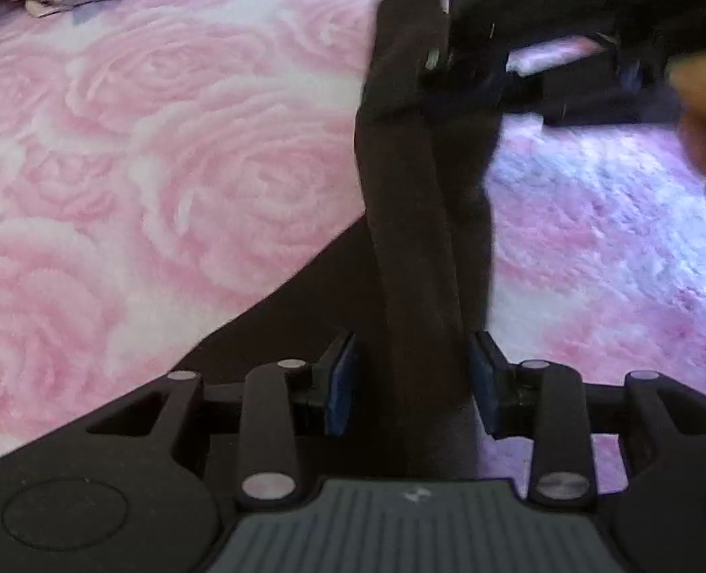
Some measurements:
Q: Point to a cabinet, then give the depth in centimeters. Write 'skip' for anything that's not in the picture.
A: skip
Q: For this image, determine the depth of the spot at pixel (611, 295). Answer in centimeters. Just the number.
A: 18.9
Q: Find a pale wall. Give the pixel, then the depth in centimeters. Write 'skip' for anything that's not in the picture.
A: skip
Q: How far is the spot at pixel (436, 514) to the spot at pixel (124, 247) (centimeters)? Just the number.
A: 18.6
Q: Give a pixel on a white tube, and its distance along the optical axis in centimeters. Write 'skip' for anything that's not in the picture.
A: skip
